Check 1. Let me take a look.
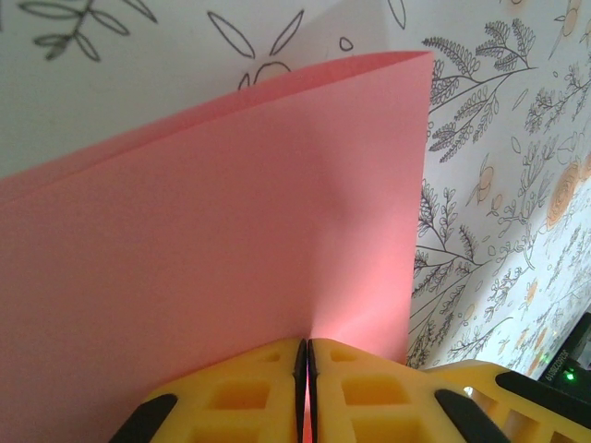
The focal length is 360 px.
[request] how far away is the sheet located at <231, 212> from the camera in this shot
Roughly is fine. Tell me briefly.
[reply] 6 cm, roughly.
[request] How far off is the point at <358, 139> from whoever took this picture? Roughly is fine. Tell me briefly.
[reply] Looks like 8 cm.
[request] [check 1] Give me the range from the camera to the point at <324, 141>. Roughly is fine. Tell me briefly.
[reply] Depth: 7 cm.
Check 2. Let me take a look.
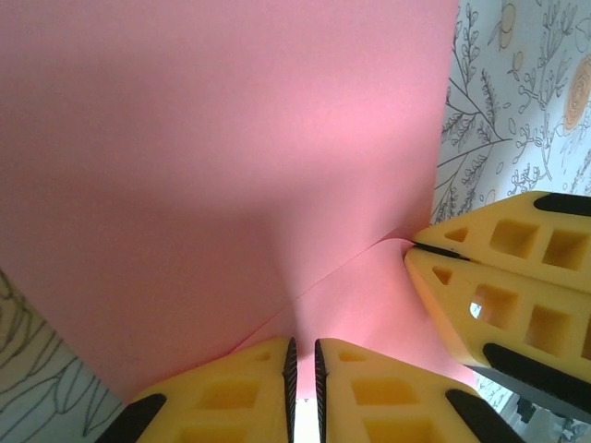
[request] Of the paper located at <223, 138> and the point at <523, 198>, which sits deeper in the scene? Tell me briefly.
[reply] The point at <523, 198> is more distant.
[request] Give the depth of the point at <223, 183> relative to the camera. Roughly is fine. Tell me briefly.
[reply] Around 7 cm.
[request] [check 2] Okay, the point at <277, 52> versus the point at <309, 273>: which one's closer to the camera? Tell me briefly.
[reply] The point at <277, 52> is closer to the camera.
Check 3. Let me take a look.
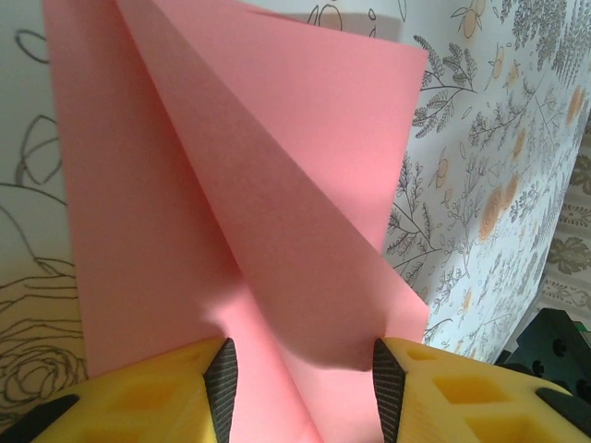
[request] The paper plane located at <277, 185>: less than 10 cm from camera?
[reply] Yes
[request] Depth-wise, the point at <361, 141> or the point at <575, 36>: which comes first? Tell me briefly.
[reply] The point at <361, 141> is the nearer one.
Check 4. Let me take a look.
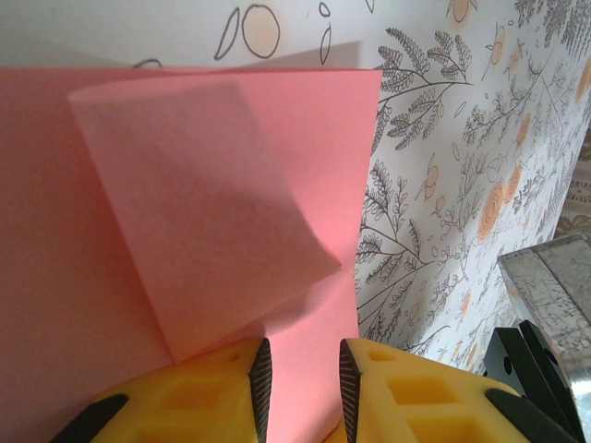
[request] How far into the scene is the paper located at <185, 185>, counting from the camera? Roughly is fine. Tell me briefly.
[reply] 6 cm from the camera.
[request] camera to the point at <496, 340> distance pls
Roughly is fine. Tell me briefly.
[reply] Roughly 15 cm.
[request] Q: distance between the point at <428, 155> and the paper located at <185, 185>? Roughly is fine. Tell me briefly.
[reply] I'd say 10 cm.
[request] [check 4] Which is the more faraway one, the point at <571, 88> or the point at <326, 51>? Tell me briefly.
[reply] That would be the point at <571, 88>.
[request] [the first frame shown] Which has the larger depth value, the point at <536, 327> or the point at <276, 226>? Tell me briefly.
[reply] Farther: the point at <536, 327>
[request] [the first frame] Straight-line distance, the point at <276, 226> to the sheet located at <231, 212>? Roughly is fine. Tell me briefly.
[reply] It comes to 1 cm.
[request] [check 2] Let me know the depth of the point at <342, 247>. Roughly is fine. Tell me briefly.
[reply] It's about 10 cm away.
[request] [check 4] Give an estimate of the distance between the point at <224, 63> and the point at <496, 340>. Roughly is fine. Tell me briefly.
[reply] ~15 cm
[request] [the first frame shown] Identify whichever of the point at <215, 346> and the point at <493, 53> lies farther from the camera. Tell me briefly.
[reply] The point at <493, 53>, it's more distant.
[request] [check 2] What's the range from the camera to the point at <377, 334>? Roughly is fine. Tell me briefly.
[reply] I'd estimate 11 cm.
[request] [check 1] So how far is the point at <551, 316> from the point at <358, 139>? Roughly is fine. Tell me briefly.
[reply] Just about 32 cm.
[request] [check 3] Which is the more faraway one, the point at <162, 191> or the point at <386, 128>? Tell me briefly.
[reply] I'd go with the point at <386, 128>.
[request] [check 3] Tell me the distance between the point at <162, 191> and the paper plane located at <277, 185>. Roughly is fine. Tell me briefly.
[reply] About 2 cm, straight-line.
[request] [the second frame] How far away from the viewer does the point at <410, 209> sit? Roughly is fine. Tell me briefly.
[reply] It's about 11 cm away.
